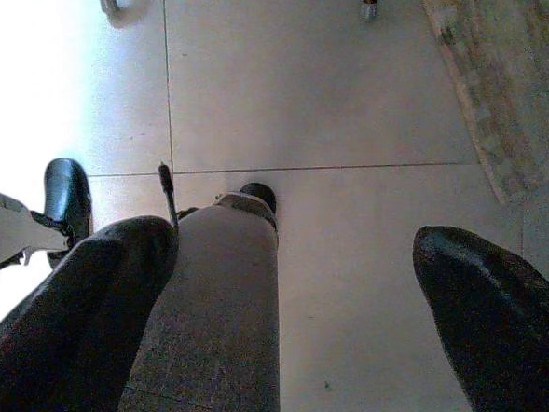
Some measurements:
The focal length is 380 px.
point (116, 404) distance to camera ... 7.4 centimetres
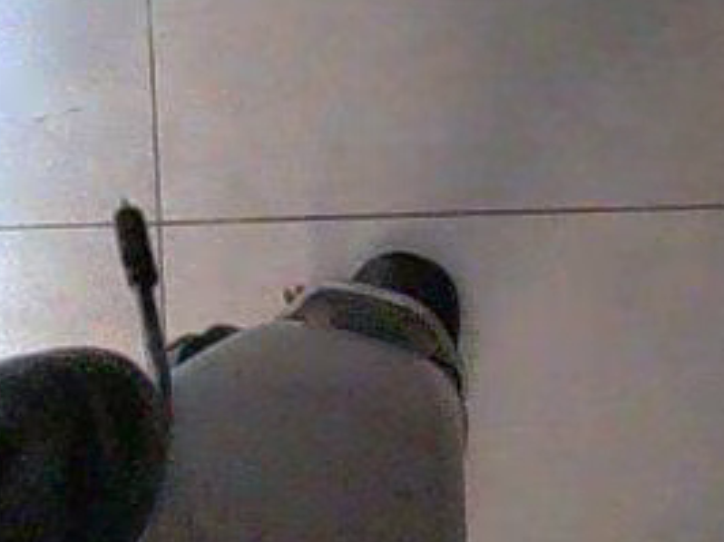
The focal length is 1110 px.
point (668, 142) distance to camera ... 57.4 centimetres
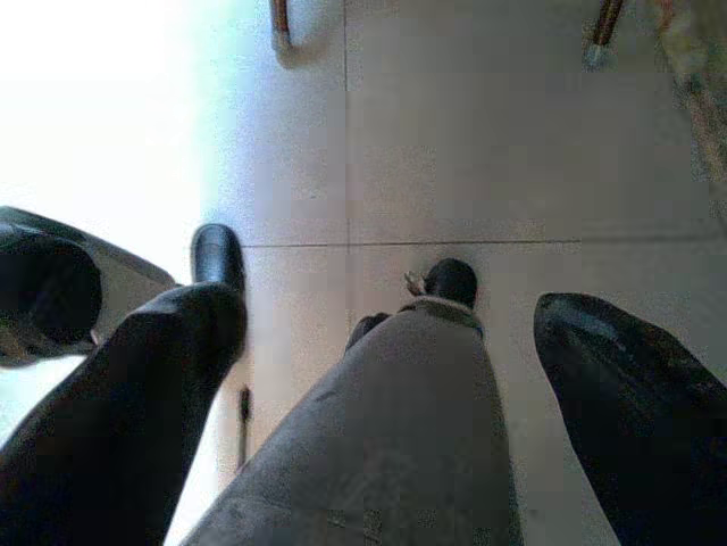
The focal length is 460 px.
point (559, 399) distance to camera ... 9.1 centimetres
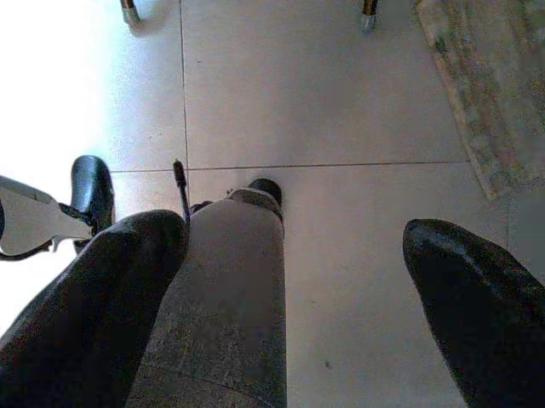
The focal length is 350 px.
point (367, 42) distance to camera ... 56.5 centimetres
